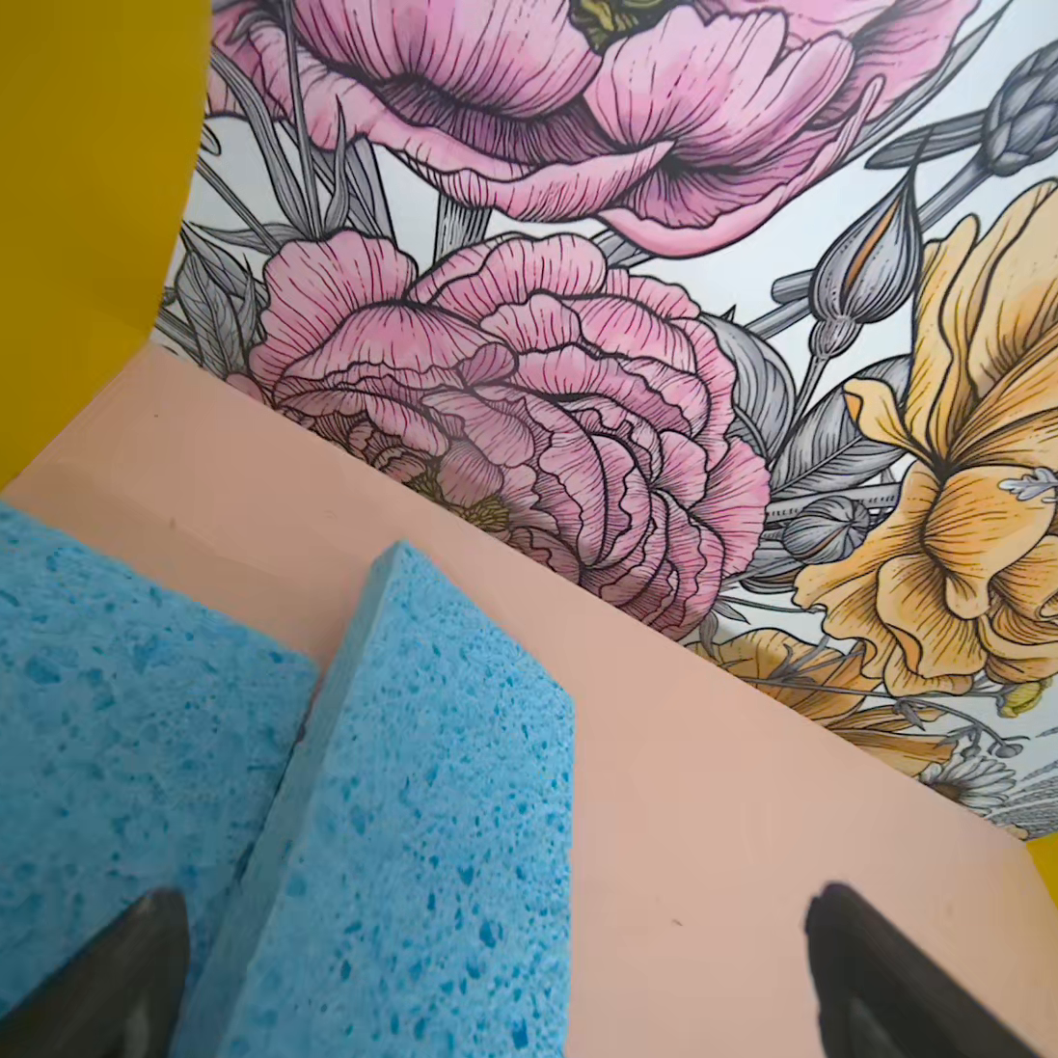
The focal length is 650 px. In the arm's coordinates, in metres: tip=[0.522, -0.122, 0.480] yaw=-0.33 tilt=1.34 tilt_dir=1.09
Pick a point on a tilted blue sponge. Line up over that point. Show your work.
Tilted blue sponge: pixel (420, 802)
Where the gripper would land: (361, 1013)
Gap right in the picture ≈ 0.007 m
Gap up in the picture ≈ 0.039 m
Picture right, in the arm's axes = (cos(yaw), sin(yaw)) = (cos(-0.33), sin(-0.33)) = (0.946, -0.324)
Picture up, in the arm's axes = (-sin(yaw), cos(yaw)) = (0.324, 0.946)
Move = gap right * picture right + gap up * picture up = 0.007 * (0.946, -0.324) + 0.039 * (0.324, 0.946) = (0.019, 0.035) m
Target = tip + move = (0.522, -0.122) + (0.019, 0.035) = (0.541, -0.087) m
Length of the move = sqrt(0.019^2 + 0.035^2) = 0.040 m
Lined up to begin with (within 0.02 m)? 0.040 >= 0.02, so no
